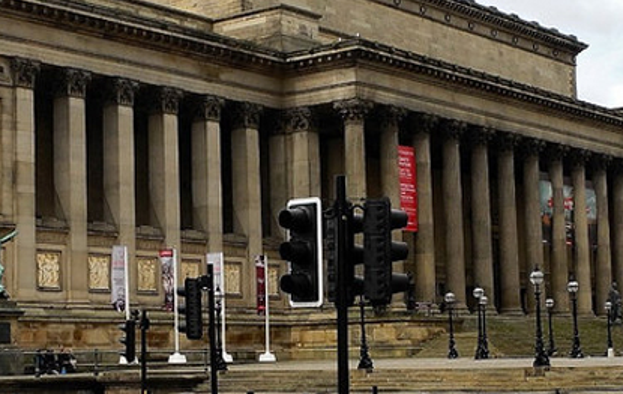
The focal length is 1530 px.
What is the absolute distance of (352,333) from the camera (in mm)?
68412

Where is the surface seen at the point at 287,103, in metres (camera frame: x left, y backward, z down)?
(1.12, -70.99, -4.35)

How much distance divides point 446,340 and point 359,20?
19.1 meters

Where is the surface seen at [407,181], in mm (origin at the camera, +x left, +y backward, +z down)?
(-4326, -69896, -712)

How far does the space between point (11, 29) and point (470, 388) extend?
22.7 meters

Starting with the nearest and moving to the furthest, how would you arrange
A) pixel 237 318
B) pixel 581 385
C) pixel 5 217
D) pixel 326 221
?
pixel 326 221 → pixel 581 385 → pixel 5 217 → pixel 237 318

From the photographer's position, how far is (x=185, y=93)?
65.7 m

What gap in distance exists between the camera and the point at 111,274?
59.8 m

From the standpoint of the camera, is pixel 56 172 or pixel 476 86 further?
pixel 476 86

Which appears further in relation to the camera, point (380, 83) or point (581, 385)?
point (380, 83)

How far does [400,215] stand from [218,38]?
50.7m

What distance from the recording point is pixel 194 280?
34.8 meters

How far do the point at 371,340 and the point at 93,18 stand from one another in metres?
18.9

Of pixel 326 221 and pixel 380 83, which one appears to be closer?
pixel 326 221

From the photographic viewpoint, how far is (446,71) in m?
74.3

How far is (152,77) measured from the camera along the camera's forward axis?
64.1 m

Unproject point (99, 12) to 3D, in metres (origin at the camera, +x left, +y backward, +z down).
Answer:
(8.46, -60.76, -7.37)

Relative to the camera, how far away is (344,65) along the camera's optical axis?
69235mm

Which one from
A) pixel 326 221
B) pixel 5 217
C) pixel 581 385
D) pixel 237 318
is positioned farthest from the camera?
pixel 237 318

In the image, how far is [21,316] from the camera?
179 ft

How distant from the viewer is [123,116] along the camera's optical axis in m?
62.5

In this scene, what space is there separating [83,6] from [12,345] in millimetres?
14855

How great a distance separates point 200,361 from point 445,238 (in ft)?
72.5
